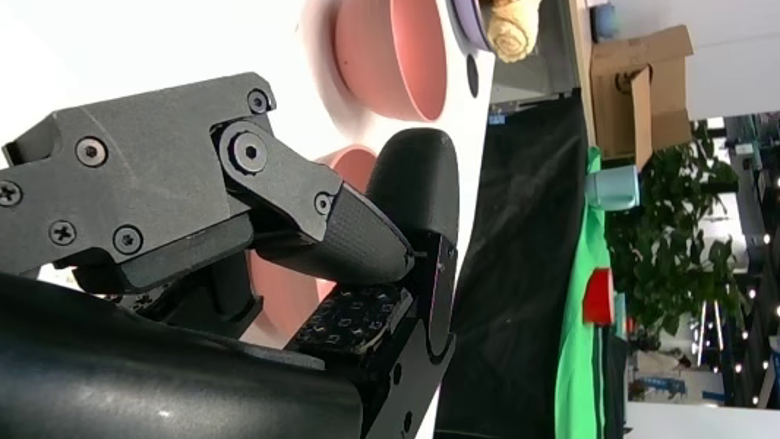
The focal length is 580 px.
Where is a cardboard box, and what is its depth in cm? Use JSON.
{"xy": [638, 75], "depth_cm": 158.9}
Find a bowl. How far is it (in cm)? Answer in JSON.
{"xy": [391, 57], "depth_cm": 37.1}
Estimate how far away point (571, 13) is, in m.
1.41
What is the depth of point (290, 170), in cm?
9.6
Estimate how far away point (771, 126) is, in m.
3.81
